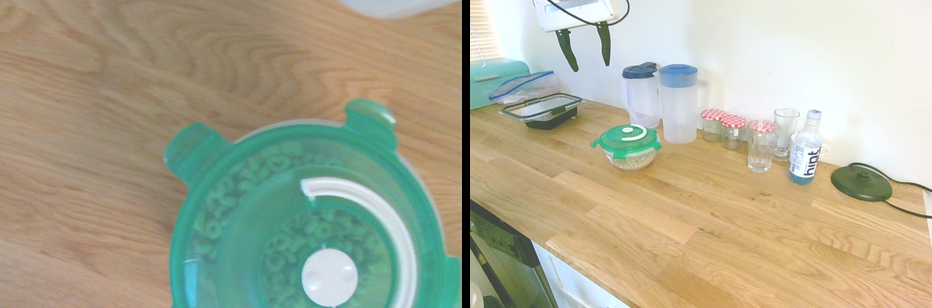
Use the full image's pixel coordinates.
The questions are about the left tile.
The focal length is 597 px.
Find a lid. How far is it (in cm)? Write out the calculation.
Location: (309, 263)
Edges: (173, 235), (440, 235)
Apparent size = 440 - 173 = 267 px
True size ≈ 14.6 cm
Distance from the camera = focal length * true size / apparent size = 597 * 14.6 / 267 = 32.6 cm
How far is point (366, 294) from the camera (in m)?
0.310
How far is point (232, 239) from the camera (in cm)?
30.5
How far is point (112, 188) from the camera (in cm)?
41.8
